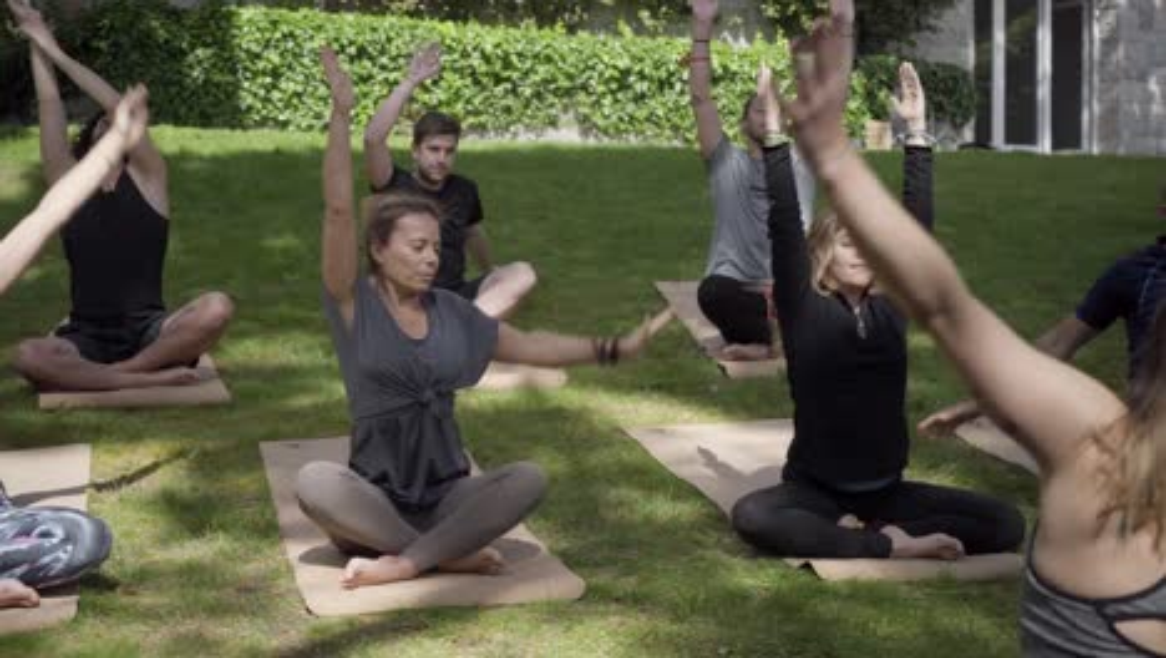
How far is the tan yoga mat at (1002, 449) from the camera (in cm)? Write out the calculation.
Edge pixels: (964, 422), (1040, 472)
Physical size: about 36.1 cm
Apparent size = sqrt((1040 - 964)^2 + (472 - 422)^2) = 91 px
Focal length: about 1560 px
Distance = focal length * physical size / apparent size = 1560 * 36.1 / 91 = 618.9 cm
